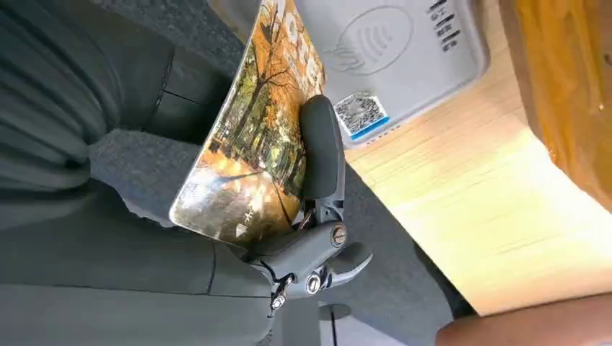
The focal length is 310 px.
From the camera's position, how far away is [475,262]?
0.340 m

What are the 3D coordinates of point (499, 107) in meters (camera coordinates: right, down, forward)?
(0.125, -0.044, 0.201)

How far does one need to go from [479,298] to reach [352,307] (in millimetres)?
1989

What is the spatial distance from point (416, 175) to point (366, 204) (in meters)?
1.220

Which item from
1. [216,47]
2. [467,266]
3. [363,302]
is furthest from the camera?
[363,302]

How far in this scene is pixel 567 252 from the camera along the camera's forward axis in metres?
0.340

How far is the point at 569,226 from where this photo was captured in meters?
0.305

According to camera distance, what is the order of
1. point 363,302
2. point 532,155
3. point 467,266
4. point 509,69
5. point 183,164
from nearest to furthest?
1. point 509,69
2. point 532,155
3. point 467,266
4. point 183,164
5. point 363,302

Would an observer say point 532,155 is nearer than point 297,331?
Yes

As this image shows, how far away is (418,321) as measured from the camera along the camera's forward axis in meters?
2.511

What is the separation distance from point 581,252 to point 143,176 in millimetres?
1326

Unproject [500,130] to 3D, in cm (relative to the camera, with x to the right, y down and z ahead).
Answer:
(13.4, -3.1, 21.4)

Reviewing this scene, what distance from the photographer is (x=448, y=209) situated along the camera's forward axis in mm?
271

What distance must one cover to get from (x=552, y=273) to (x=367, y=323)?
235.2 cm

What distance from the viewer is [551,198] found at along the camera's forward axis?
10.68 inches

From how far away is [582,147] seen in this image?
0.471ft

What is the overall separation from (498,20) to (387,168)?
0.363ft

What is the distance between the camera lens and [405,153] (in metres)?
0.222

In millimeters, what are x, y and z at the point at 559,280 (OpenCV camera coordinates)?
(318, 133, 388)

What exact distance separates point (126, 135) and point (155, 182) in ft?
0.773

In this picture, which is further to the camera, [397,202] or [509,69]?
[397,202]

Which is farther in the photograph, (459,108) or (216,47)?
(216,47)

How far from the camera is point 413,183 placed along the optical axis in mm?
245
